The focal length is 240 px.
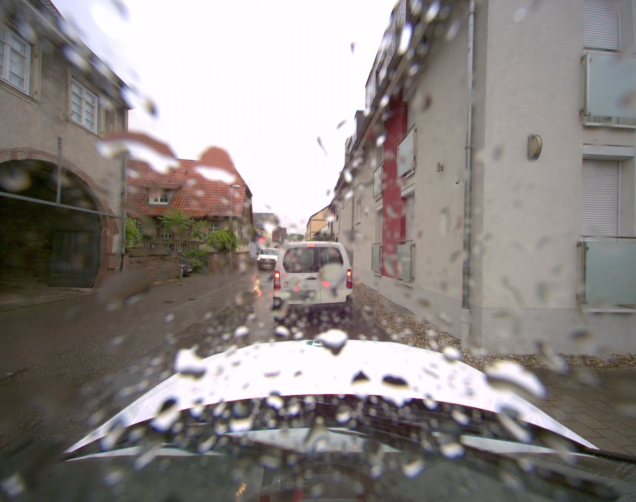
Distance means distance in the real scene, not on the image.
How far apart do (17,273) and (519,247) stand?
14159 mm

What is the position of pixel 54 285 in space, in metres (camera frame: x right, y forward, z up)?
(-9.02, 8.00, -1.20)

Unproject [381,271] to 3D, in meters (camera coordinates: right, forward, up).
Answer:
(2.14, 8.66, -0.78)

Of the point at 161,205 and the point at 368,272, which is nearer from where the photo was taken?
the point at 368,272

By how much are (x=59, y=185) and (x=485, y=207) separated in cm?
1247

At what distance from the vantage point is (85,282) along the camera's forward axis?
8166 millimetres

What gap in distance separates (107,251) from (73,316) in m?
3.97

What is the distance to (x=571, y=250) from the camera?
378 centimetres

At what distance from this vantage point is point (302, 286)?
5033 millimetres

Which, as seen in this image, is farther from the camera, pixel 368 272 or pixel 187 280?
pixel 187 280

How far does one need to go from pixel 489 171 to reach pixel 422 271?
2.52 metres

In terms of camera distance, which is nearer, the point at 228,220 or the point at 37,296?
the point at 37,296

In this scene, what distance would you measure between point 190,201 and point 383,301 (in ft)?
60.1

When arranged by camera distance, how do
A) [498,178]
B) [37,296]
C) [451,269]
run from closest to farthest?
[498,178], [451,269], [37,296]

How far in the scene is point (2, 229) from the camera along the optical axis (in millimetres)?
8042

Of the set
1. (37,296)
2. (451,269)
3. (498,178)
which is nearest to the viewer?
(498,178)

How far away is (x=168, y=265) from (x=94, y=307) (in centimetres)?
565

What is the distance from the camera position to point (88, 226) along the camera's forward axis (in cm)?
827

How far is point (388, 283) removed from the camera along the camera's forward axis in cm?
780

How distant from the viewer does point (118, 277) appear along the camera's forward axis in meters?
8.68

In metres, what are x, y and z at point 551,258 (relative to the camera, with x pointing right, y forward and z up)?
(3.64, 3.77, -0.14)

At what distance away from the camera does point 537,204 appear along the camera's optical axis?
375 cm

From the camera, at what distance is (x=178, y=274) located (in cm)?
1208
